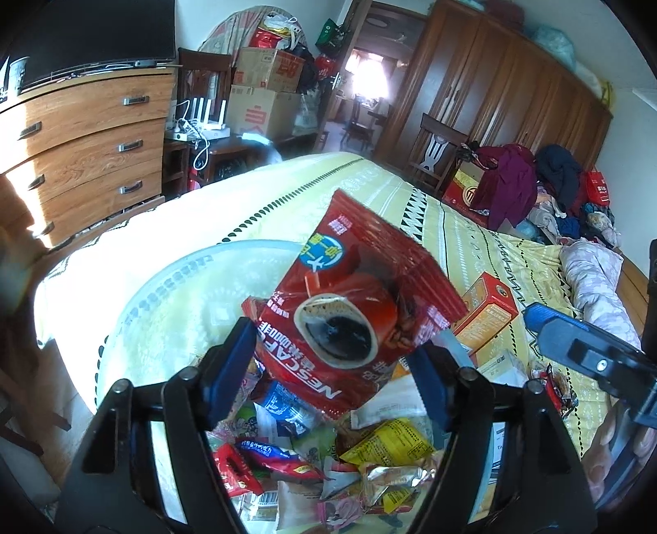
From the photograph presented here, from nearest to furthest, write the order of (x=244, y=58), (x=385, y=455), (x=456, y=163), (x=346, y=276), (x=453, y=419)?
(x=453, y=419)
(x=346, y=276)
(x=385, y=455)
(x=244, y=58)
(x=456, y=163)

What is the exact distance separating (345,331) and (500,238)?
148.7cm

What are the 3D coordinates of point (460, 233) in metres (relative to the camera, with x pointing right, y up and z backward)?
(0.570, 0.115, -0.953)

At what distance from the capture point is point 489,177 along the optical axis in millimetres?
1388

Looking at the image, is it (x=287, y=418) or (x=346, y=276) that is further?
(x=287, y=418)

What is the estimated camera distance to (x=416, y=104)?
170.0 centimetres

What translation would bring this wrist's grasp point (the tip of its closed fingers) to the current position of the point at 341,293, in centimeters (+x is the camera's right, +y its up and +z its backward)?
(0.7, 2.2, 3.4)

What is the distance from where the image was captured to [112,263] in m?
0.280

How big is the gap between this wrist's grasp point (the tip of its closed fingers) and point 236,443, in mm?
132

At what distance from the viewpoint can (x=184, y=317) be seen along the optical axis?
0.278 meters

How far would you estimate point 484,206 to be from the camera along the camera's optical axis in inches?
57.93

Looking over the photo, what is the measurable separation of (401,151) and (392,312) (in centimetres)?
216.3

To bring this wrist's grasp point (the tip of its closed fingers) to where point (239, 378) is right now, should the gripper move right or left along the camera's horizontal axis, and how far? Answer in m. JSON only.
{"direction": "left", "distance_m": 0.032}

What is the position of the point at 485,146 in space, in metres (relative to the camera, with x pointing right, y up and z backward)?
(1.204, 0.860, -1.466)

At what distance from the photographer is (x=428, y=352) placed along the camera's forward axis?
8.5cm

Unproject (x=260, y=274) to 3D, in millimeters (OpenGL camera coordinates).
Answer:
(-105, -21, -398)

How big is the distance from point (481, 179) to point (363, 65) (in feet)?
5.814

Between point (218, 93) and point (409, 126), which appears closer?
point (218, 93)

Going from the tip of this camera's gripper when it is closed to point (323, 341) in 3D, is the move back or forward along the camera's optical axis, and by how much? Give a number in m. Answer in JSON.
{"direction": "back", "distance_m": 0.027}

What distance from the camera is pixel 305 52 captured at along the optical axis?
143.8 centimetres

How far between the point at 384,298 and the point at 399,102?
221.2cm

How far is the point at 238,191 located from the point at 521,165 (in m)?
1.807

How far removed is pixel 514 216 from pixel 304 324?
1.891 meters

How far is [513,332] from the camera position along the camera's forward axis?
558 millimetres

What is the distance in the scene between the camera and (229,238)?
1.433 feet

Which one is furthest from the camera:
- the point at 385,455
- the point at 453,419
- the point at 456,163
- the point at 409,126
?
the point at 409,126
